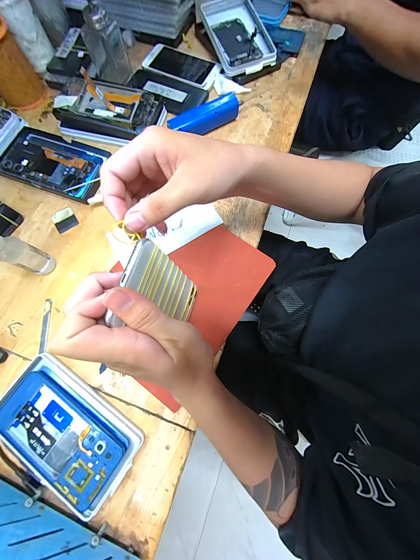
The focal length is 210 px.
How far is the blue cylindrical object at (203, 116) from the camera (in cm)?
37.8
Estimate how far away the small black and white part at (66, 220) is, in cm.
35.1
